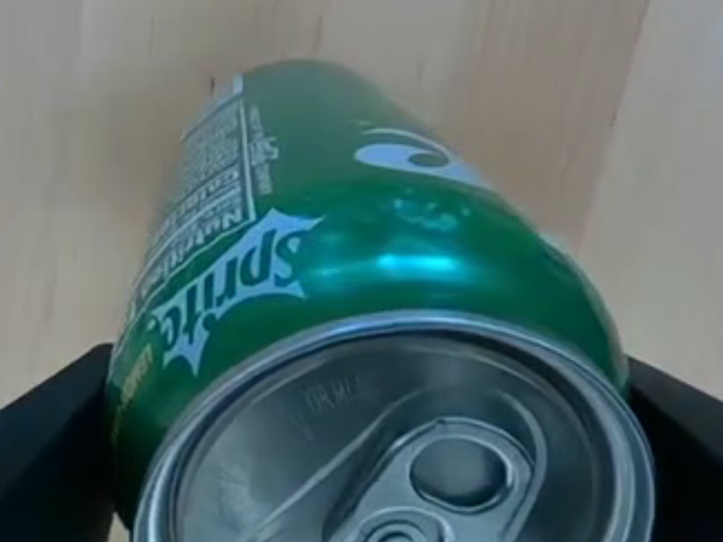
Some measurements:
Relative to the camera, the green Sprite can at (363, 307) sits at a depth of 0.068 m.
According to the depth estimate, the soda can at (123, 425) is 0.075 m from the camera.
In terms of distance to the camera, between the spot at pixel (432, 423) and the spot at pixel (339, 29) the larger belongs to the spot at pixel (339, 29).
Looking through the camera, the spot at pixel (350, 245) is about 0.070 m away.
